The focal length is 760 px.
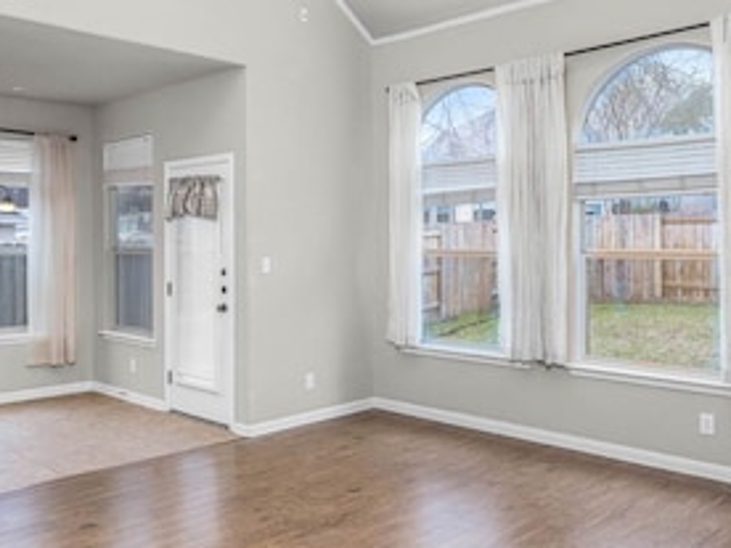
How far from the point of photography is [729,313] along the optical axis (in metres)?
4.43

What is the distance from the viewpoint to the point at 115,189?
7288 mm

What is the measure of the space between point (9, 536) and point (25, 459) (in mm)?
1414

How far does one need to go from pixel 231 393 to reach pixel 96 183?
2.85 m

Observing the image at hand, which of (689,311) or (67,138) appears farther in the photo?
(67,138)

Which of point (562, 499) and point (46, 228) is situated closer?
point (562, 499)

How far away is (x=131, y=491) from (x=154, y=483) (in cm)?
18

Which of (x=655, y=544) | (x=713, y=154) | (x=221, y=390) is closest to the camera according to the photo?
(x=655, y=544)

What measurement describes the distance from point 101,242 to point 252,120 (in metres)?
2.59

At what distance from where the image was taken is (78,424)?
6236 mm

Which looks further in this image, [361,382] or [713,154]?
[361,382]

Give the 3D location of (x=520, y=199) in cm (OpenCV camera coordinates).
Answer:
(111, -55, 539)

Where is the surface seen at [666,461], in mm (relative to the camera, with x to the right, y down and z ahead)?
(1888, 1160, 4875)

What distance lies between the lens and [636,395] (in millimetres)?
4980

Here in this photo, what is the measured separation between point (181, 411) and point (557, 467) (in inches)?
126

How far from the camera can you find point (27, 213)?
7076 mm

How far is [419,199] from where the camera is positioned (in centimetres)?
610

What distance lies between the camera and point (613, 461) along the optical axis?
5.07 meters

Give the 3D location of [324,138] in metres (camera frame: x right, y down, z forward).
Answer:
(-0.34, -1.15, 6.29)

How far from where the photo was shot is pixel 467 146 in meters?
6.03

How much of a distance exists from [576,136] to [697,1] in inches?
44.8

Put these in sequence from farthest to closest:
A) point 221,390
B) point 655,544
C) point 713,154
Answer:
1. point 221,390
2. point 713,154
3. point 655,544

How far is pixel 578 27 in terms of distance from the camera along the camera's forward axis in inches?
202
